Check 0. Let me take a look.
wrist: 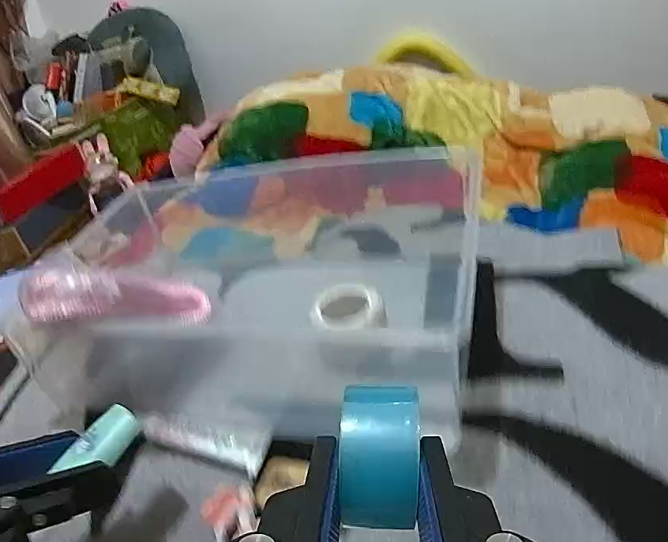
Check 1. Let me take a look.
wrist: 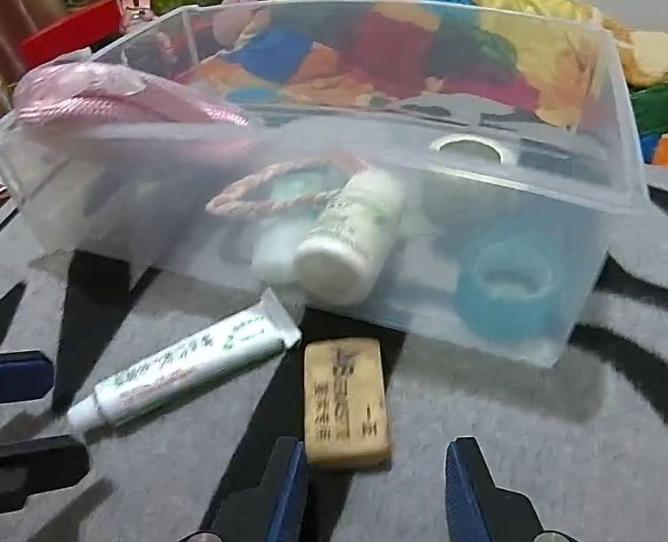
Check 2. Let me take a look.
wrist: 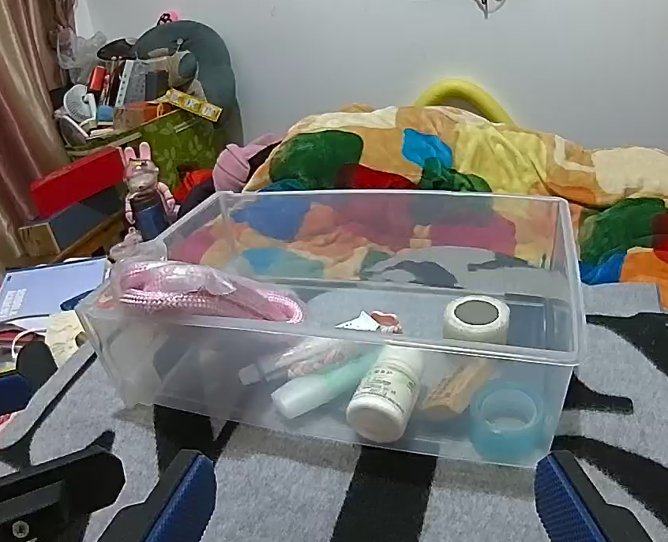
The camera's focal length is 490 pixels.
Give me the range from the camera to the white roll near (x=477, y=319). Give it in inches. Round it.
about 10 inches
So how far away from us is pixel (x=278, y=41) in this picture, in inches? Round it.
about 68 inches
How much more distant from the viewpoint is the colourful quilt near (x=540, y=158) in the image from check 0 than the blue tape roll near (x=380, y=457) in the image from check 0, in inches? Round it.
about 24 inches
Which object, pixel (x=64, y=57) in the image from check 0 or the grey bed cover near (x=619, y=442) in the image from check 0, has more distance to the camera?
pixel (x=64, y=57) in the image from check 0
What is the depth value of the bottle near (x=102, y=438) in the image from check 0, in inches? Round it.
about 7 inches
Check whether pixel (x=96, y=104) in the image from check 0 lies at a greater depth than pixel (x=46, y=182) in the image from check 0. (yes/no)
yes
